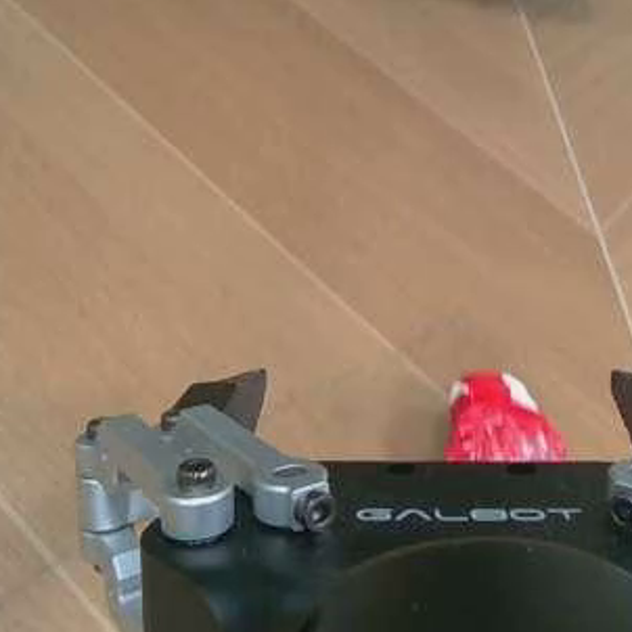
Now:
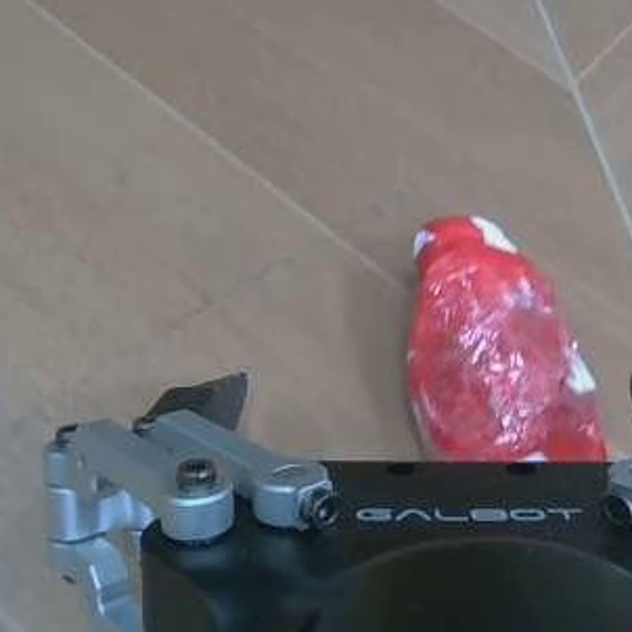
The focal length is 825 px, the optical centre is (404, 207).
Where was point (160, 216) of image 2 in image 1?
[254, 322]
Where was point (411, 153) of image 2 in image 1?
[460, 282]
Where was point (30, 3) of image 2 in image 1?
[151, 129]
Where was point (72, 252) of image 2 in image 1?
[183, 347]
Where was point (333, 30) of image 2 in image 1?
[398, 169]
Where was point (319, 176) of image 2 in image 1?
[383, 297]
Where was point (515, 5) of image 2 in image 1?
[551, 155]
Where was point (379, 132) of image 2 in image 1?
[434, 262]
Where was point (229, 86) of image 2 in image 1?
[311, 213]
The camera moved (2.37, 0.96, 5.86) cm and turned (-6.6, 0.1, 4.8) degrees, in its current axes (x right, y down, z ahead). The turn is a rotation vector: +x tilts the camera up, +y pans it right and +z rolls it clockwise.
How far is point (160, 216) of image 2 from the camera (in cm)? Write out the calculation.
In image 1: (254, 322)
Lens distortion: small
Without the rotation = (254, 322) rotated by (6.6, -0.1, -4.8) degrees = (260, 238)
Disparity in x = 260 - 160 = 100 px
Pixels from centre = 260 - 404 = -144 px
Depth = (focal length · move right - pixels from centre · move ahead) / disparity = (825 · 2.37 - (-144) · 5.86) / 100 = (1955.25 - (-843.84)) / 100 = 2799.09 / 100 = 28.0 cm
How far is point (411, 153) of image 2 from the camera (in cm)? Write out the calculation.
In image 1: (460, 282)
Lens distortion: small
Without the rotation = (460, 282) rotated by (6.6, -0.1, -4.8) degrees = (460, 182)
Disparity in x = 460 - 411 = 49 px
Pixels from centre = 460 - 404 = 56 px
Depth = (focal length · move right - pixels from centre · move ahead) / disparity = (825 · 2.37 - 56 · 5.86) / 49 = (1955.25 - 328.16) / 49 = 1627.09 / 49 = 33.2 cm
